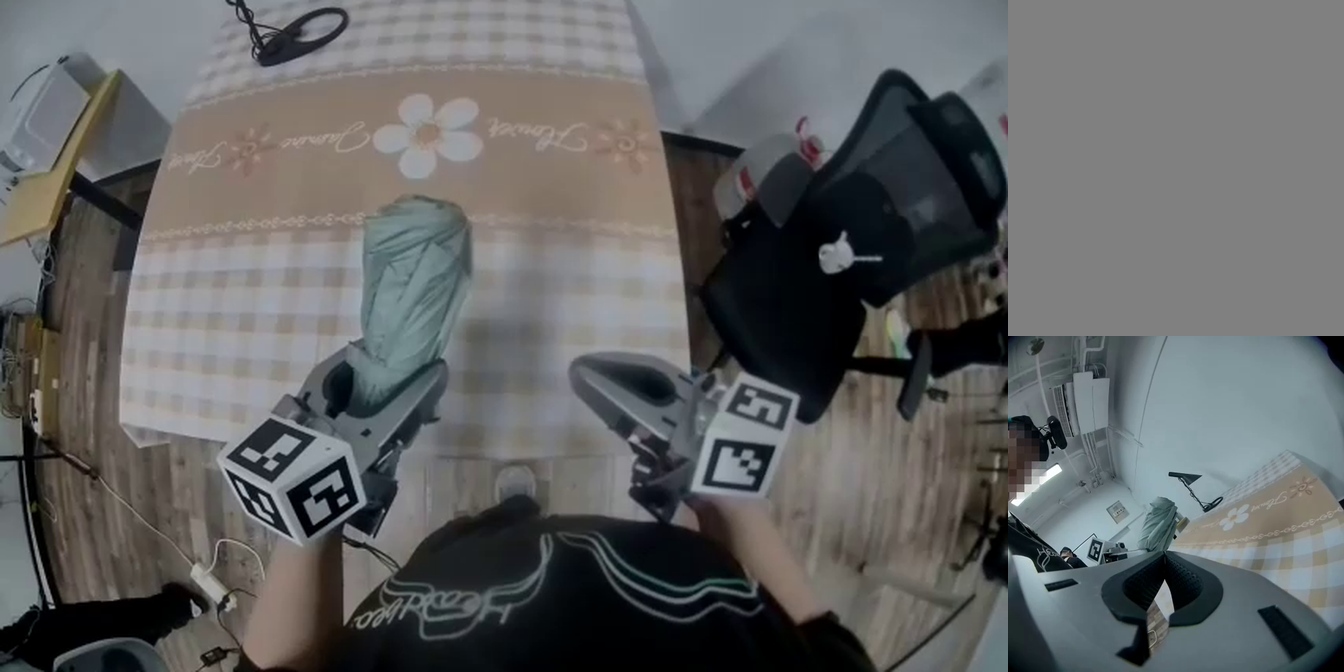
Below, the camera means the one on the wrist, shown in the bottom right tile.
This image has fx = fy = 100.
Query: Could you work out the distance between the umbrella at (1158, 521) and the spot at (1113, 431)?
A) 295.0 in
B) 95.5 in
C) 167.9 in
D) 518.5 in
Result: B
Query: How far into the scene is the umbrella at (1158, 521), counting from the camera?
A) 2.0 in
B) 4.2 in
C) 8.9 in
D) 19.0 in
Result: C
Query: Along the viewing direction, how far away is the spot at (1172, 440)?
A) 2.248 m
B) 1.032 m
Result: B
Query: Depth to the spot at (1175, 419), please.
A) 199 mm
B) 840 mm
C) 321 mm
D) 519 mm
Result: B
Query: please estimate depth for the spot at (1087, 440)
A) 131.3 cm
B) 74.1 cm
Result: A
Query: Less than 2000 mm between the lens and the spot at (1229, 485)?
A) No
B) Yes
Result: B
